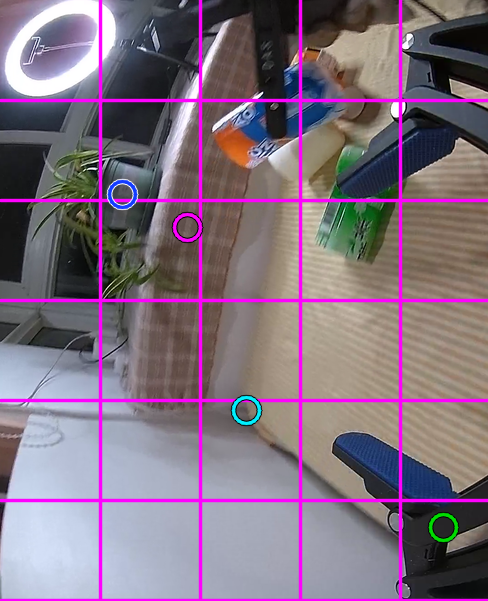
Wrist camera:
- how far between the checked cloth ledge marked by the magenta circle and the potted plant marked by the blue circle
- 0.160 m
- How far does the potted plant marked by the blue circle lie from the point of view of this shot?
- 0.459 m
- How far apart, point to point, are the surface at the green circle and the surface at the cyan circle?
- 0.502 m
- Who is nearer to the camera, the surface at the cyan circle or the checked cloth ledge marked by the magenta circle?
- the checked cloth ledge marked by the magenta circle
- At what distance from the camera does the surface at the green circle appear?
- 0.038 m
